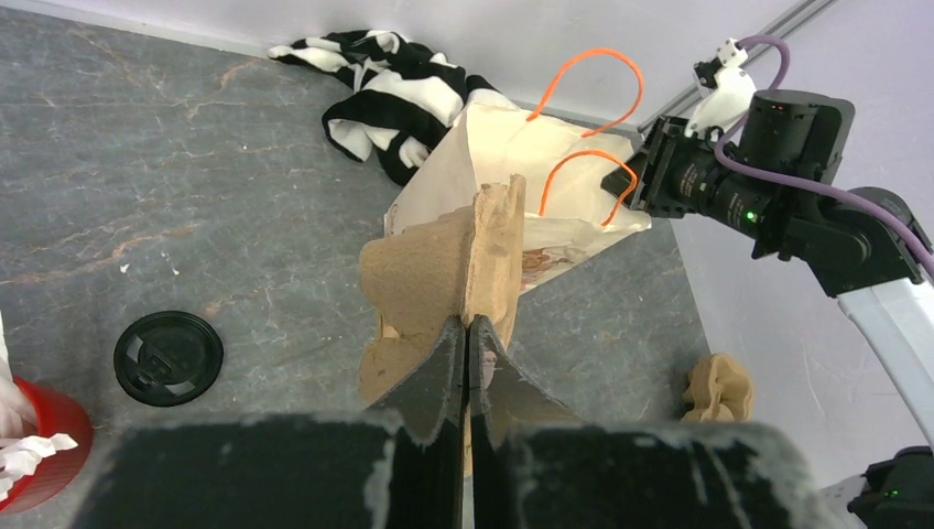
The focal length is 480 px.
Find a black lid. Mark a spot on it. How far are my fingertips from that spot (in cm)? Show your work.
Where the fingertips would meet: pixel (468, 325), depth ≈ 14.9 cm
Black lid: pixel (170, 349), depth ≈ 48.2 cm
Forward = object depth - fingertip depth = 48.2 - 14.9 = 33.3 cm
Right of the fingertips ≈ -30.9 cm
Down from the fingertips ≈ 6.7 cm
Distance = sqrt(forward^2 + right^2 + down^2) = sqrt(33.3^2 + (-30.9)^2 + 6.7^2) = 45.9 cm
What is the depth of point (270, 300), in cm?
56.7
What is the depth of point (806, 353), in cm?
79.1
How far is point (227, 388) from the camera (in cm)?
51.5
